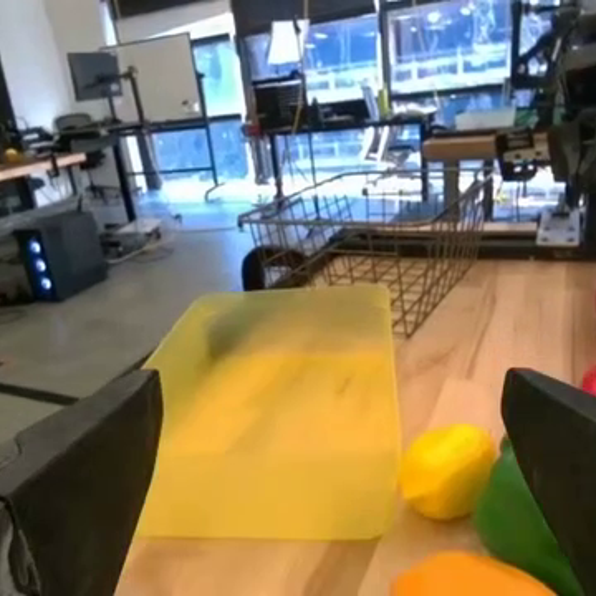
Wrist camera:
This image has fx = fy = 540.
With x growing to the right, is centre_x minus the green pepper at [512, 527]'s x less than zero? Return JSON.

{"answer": "yes"}

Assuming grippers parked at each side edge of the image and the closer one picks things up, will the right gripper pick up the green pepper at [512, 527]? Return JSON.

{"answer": "yes"}

